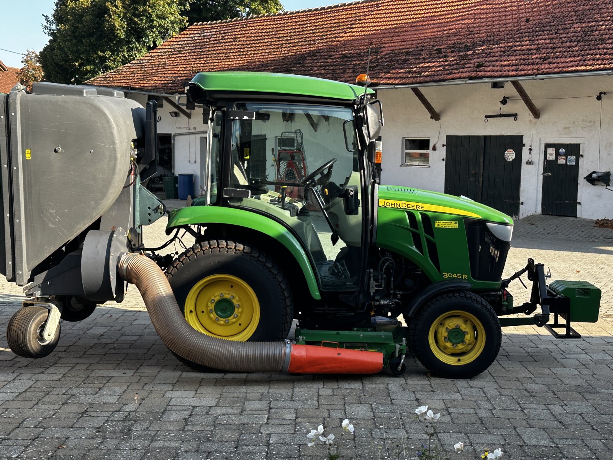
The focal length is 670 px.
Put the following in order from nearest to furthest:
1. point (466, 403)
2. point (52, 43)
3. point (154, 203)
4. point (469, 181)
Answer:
1. point (466, 403)
2. point (154, 203)
3. point (469, 181)
4. point (52, 43)

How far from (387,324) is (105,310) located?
11.7 feet

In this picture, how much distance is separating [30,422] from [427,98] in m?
15.9

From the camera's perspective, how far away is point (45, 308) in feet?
17.0

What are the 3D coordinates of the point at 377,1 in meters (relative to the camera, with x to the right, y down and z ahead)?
(2.35, -7.59, 22.41)

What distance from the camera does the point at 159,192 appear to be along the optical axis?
25.3 metres

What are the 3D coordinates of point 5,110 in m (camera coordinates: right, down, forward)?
(-2.17, -0.86, 4.86)

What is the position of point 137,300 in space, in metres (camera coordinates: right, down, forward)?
(-2.07, 0.86, 8.27)

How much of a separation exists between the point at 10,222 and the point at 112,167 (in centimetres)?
85

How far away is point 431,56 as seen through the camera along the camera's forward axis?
18.0m

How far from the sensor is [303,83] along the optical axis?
5.27m

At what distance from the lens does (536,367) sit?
5820 millimetres

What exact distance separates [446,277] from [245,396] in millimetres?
1902

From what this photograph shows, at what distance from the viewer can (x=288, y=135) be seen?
5.33 m

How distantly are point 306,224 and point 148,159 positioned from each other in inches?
59.1

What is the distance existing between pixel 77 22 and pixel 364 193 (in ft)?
91.4

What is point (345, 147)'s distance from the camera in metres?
5.34

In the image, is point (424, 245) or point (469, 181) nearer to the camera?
point (424, 245)

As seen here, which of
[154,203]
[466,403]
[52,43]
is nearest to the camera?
[466,403]

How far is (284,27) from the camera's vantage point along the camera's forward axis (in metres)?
23.6

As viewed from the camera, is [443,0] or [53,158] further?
[443,0]

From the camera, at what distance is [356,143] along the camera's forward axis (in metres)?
5.32

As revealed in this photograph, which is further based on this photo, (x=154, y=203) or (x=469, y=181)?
(x=469, y=181)
